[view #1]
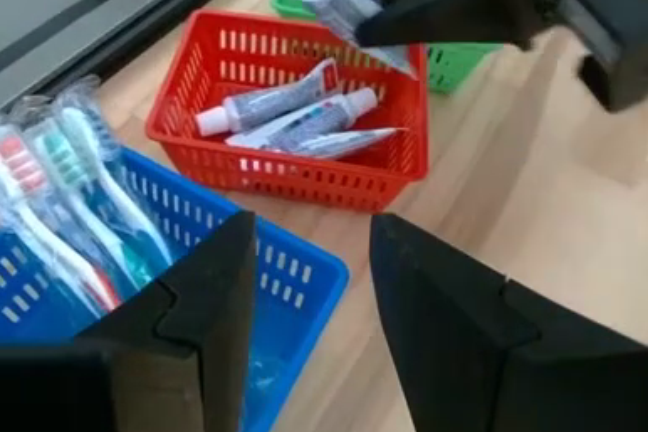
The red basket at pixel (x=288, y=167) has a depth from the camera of 298 mm.
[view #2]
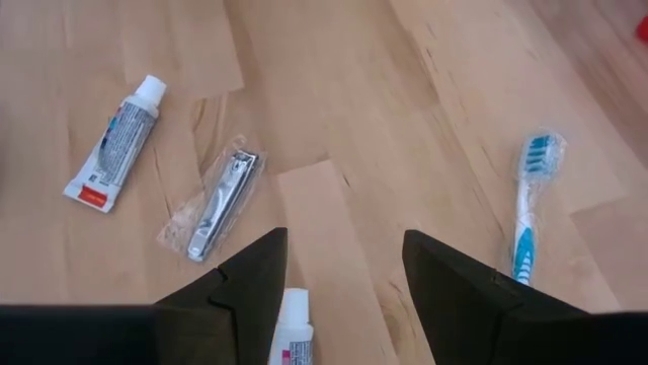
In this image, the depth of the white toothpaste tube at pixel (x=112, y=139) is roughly 228 mm.
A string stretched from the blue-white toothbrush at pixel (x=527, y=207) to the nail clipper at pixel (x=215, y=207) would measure 204 mm.
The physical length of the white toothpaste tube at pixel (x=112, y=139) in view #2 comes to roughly 100 mm.
